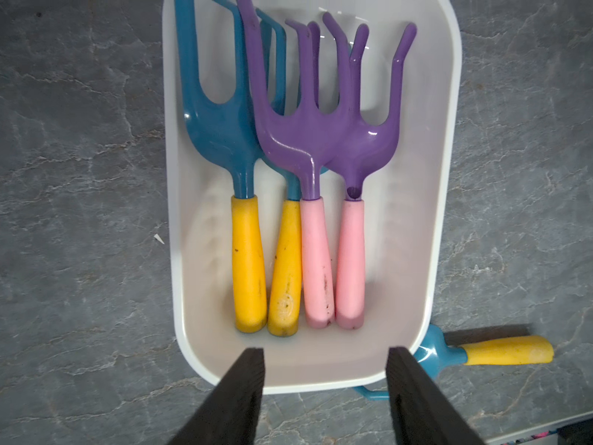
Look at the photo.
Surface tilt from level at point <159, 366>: 0 degrees
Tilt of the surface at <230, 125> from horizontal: 16 degrees
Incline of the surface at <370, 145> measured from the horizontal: 12 degrees
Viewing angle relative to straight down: 11 degrees
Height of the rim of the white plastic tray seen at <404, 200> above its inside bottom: 64 mm
